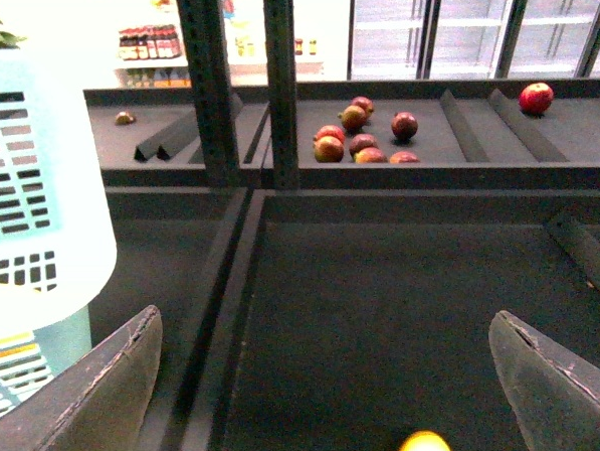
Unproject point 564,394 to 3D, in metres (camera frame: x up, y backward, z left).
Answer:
(-0.032, -0.076, -0.050)

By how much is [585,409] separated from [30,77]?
0.403 metres

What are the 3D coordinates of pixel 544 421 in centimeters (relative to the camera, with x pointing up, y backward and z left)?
(-4.0, -8.1, -5.0)

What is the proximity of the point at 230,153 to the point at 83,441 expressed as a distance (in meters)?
0.770

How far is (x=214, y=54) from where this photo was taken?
2.247ft

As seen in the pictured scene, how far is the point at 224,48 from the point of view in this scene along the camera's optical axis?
70.5cm

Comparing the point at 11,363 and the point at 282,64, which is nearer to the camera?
the point at 11,363

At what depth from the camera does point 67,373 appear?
7.2 cm

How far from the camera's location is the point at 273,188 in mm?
849

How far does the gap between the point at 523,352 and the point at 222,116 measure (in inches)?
29.21

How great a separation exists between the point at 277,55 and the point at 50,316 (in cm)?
60.7

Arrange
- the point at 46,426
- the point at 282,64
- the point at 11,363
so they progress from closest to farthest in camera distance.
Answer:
the point at 46,426 → the point at 11,363 → the point at 282,64

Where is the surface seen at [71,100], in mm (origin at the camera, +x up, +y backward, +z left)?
(89, -282, 163)

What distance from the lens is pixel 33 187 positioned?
399mm

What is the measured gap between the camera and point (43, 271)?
0.368m

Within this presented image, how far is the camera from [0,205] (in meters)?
0.396

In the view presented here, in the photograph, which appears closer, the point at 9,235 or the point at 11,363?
the point at 11,363

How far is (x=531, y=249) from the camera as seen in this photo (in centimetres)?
78.5

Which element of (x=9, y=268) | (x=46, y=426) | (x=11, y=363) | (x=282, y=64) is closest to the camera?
(x=46, y=426)

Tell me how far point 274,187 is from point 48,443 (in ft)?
2.602

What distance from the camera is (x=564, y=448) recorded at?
3.00 inches

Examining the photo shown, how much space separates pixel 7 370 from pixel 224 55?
2.030ft
